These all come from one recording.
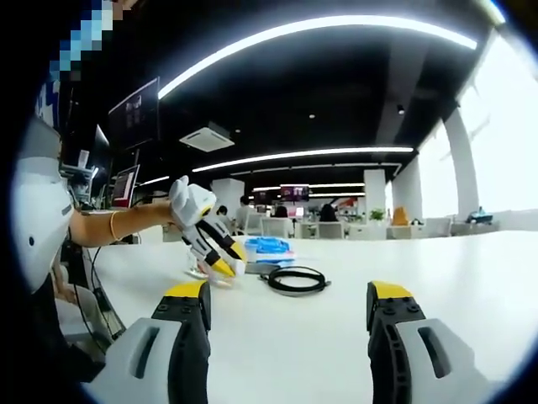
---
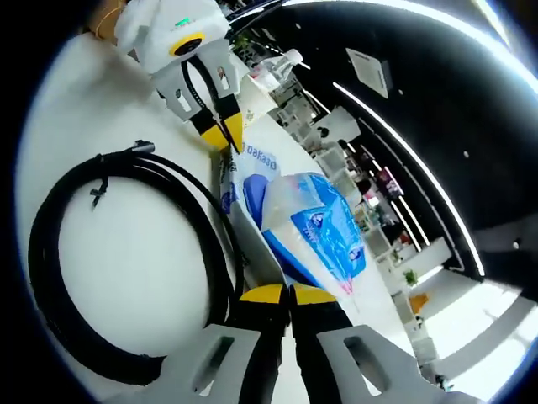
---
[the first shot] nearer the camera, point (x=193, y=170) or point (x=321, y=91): point (x=321, y=91)
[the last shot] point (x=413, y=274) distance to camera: 2.77 m
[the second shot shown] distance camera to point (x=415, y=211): 4.53 m
